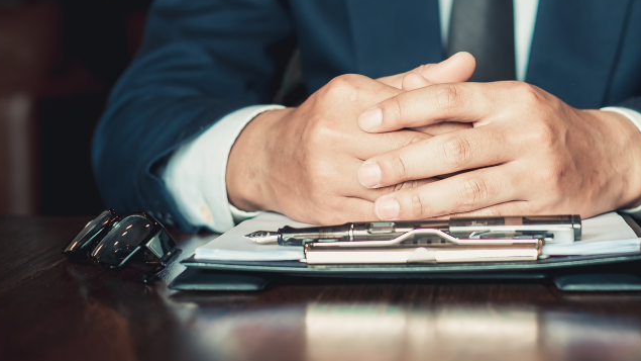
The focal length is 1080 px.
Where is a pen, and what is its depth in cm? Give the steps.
Location: (451, 228)
Opposite edges: (245, 237), (578, 224)
Size in pixels = sqrt((578 - 245)^2 + (237 - 224)^2) = 333 px
True size ≈ 15.2 cm
Distance = focal length * true size / size in pixels = 1080 * 15.2 / 333 = 49.3 cm
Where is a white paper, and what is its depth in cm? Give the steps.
Location: (247, 249)
Opposite edges: (196, 249), (638, 237)
Size in pixels = sqrt((638 - 196)^2 + (249 - 237)^2) = 442 px
True size ≈ 20.2 cm
Distance = focal length * true size / size in pixels = 1080 * 20.2 / 442 = 49.4 cm
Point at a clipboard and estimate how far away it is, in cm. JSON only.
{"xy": [443, 270], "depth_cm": 46.5}
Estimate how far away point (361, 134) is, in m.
0.568
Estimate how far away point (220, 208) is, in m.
0.648
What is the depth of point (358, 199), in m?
0.569
